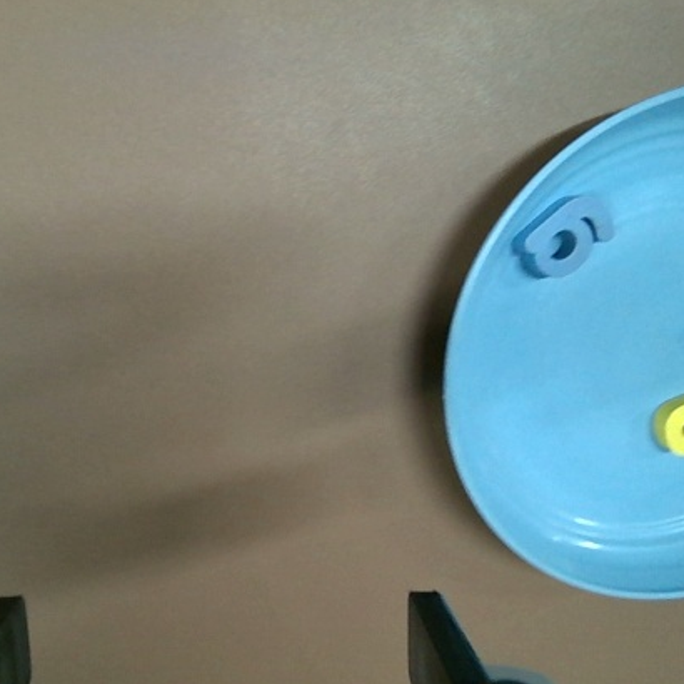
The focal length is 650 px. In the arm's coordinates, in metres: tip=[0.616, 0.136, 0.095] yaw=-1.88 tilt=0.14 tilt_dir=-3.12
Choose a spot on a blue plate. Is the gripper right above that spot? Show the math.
Blue plate: at (598, 464)
Where the gripper would land: (221, 458)
Gap right in the image ≈ 0.156 m
Gap up in the image ≈ -0.007 m
Image right, in the arm's axes = (cos(yaw), sin(yaw)) = (cos(-1.88), sin(-1.88)) = (-0.304, -0.953)
Image up, in the arm's axes = (-sin(yaw), cos(yaw)) = (0.953, -0.304)
Move = gap right × image right + gap up × image up = 0.156 × (-0.304, -0.953) + (-0.007) × (0.953, -0.304) = (-0.054, -0.147) m
New position = tip + move = (0.616, 0.136) + (-0.054, -0.147) = (0.562, -0.011) m
Distance to move = √((-0.054)² + (-0.147)²) = 0.157 m
Lined up (within 0.02 m)? 0.157 ≥ 0.02, so no
